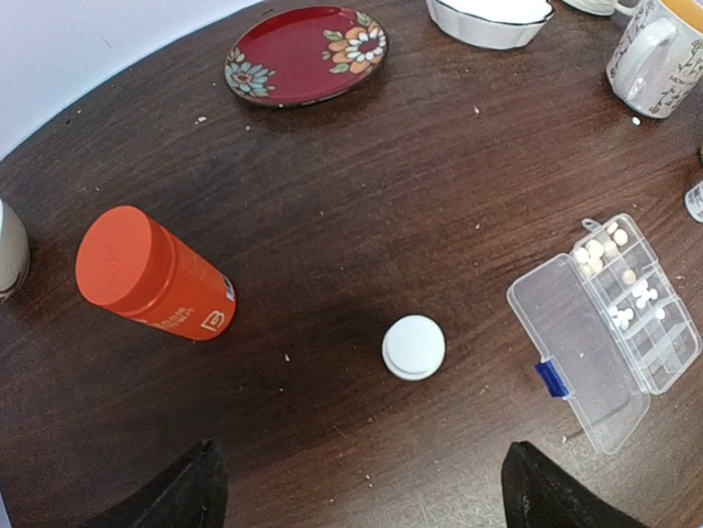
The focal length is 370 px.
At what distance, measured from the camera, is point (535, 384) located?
0.722 ft

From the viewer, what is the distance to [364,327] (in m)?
0.24

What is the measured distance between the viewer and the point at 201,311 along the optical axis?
0.20 m

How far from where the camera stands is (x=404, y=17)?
33.7 cm

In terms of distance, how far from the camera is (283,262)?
258 millimetres

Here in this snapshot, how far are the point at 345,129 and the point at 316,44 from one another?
0.12 m

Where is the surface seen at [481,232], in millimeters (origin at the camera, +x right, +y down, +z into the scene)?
(86, -30, 255)

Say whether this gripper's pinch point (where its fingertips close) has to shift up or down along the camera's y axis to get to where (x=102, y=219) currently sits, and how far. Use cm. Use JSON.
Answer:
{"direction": "up", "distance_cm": 8.2}

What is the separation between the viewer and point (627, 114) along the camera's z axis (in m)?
0.28

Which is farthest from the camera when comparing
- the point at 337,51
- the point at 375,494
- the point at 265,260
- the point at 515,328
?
the point at 337,51

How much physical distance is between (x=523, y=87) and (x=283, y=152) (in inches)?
9.03

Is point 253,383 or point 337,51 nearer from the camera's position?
point 253,383

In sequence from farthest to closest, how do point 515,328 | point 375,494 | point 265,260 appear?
point 265,260 → point 515,328 → point 375,494

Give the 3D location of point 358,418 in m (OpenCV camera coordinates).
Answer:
(-0.002, 0.091, 0.222)

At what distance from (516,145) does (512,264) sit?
106 millimetres

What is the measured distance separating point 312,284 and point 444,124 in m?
0.17

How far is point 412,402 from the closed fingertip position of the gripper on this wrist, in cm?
13.7

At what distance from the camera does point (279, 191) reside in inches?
10.86

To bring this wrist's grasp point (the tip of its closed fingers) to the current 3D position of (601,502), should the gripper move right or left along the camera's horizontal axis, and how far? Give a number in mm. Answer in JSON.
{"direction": "right", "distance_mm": 50}

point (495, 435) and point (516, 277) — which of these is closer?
point (495, 435)

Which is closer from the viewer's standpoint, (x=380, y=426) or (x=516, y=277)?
(x=380, y=426)

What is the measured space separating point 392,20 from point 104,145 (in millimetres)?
339

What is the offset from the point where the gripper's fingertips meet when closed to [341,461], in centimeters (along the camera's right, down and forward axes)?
(-1.4, 6.5, 12.1)

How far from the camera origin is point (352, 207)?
267 millimetres

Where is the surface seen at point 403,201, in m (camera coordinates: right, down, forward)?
(0.031, -0.053, 0.266)

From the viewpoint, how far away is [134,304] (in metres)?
0.15
